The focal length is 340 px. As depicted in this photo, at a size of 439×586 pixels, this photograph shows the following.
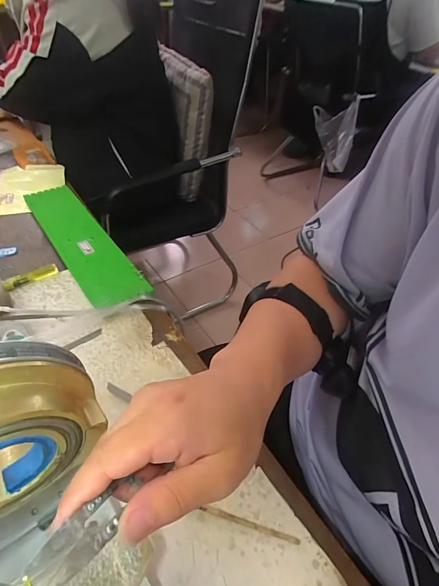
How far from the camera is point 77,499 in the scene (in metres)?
0.175

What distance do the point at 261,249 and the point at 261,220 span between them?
0.269 m

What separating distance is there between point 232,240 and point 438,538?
5.417 ft

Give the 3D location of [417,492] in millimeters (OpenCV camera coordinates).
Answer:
(151, 152, 261)

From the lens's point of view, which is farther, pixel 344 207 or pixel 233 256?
pixel 233 256

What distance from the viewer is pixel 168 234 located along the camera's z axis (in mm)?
1035

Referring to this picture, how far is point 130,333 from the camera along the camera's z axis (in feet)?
1.438

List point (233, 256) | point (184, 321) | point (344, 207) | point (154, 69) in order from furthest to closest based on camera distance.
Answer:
point (233, 256) > point (184, 321) > point (154, 69) > point (344, 207)

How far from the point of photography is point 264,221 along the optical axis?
1.892 meters

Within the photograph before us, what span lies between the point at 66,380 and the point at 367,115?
1792mm

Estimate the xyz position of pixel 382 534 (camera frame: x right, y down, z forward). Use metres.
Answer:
(0.146, 0.216, 0.306)

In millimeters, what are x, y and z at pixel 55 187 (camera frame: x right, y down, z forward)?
(-322, -207, 670)

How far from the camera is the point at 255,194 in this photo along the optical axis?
201.4cm

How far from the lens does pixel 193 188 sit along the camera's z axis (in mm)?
1081

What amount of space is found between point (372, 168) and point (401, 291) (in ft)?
0.379

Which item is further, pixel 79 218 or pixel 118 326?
pixel 79 218

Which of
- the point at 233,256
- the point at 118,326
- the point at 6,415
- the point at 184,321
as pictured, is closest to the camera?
the point at 6,415

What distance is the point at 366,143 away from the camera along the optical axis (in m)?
1.685

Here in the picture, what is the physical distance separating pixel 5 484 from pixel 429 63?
212.2 cm

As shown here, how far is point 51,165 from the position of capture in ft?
2.313

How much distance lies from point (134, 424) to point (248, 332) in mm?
144

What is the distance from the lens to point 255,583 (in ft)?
0.892

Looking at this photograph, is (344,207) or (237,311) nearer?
(344,207)
